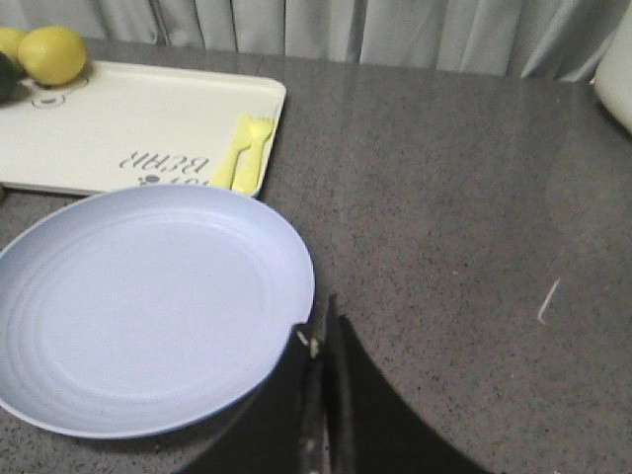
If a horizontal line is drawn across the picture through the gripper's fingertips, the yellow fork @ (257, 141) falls above it.
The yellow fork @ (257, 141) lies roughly 43cm from the fingertips.
